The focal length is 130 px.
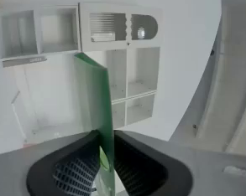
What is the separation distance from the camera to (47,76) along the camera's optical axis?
882 mm

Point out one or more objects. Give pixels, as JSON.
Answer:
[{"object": "board", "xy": [99, 107]}]

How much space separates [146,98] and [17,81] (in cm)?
116.7

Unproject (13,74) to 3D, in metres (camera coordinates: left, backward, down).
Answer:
(0.802, -0.731, -0.135)

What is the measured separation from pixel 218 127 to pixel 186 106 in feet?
14.04

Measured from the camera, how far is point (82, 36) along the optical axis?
0.65 meters

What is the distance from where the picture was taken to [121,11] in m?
0.69

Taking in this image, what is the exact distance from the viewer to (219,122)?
15.879 feet

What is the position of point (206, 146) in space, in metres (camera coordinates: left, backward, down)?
(-3.760, -5.346, 2.317)

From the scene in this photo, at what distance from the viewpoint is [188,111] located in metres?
4.74

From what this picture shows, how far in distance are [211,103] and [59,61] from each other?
19.687ft

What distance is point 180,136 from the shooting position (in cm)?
525.8

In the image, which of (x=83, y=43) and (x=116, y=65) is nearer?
(x=83, y=43)

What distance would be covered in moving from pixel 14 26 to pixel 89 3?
1.841 ft

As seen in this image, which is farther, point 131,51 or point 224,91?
point 224,91

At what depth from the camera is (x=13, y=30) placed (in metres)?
0.60

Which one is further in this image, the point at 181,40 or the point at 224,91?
the point at 224,91

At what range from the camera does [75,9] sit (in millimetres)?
592
